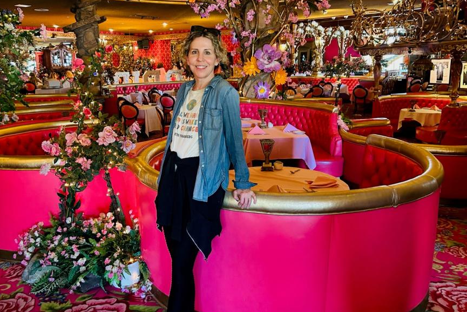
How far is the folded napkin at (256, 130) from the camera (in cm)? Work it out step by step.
Edges: (247, 133), (266, 133)
Real size: about 21.8 cm
Size in the image = 266 - 247 = 19 px
Focal length: about 380 px
Distance from the camera = focal length * real size / size in the image = 380 * 21.8 / 19 = 436.0 cm
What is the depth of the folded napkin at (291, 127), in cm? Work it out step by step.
Edges: (282, 130), (300, 130)
Real size: about 21.5 cm
Size in the image = 300 - 282 = 18 px
Distance from the camera = focal length * real size / size in the image = 380 * 21.5 / 18 = 453.9 cm
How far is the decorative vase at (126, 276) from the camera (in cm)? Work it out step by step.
Edges: (139, 262), (114, 287)
Real size: about 23.5 cm
Size in the image = sqrt((139 - 114)^2 + (287 - 262)^2) = 35 px
Distance from the camera = focal length * real size / size in the image = 380 * 23.5 / 35 = 255.1 cm
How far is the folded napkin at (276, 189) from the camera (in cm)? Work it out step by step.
Edges: (266, 191), (288, 191)
Real size: about 13.6 cm
Size in the image = 288 - 266 = 22 px
Distance from the camera = focal length * real size / size in the image = 380 * 13.6 / 22 = 234.9 cm
